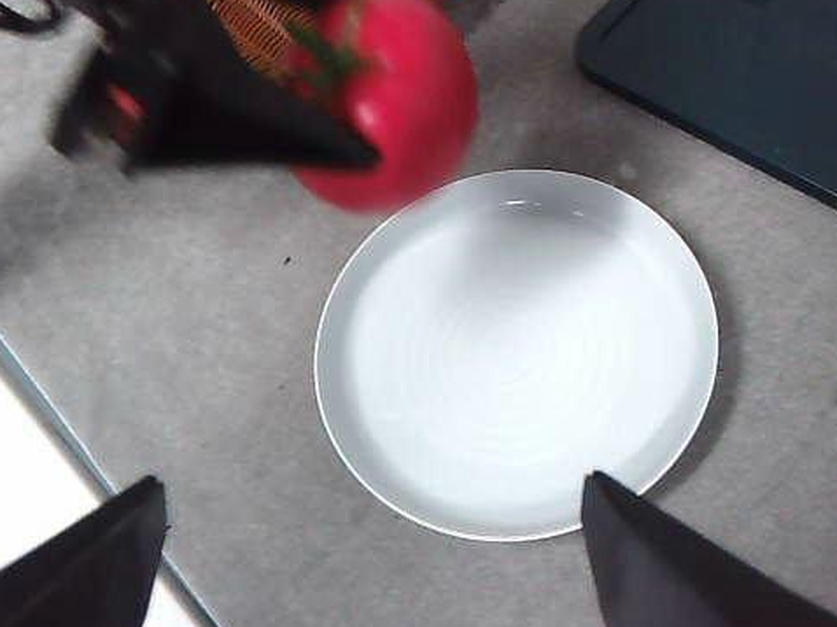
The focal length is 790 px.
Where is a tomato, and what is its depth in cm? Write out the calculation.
Pixel: (403, 91)
Endpoints: (321, 99), (475, 91)
Apparent size = √((475 − 321)² + (99 − 91)²) = 154 px
Real size ≈ 5.1 cm
Distance = focal length × real size ÷ apparent size = 790 × 5.1 ÷ 154 = 26.2 cm
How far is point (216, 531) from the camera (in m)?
0.392
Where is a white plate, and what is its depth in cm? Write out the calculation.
Pixel: (517, 338)
Endpoints: (338, 452), (692, 256)
Apparent size = √((692 − 338)² + (452 − 256)²) = 405 px
Real size ≈ 18.6 cm
Distance = focal length × real size ÷ apparent size = 790 × 18.6 ÷ 405 = 36.3 cm
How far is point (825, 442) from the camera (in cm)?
32.3
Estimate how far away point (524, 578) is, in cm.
33.7
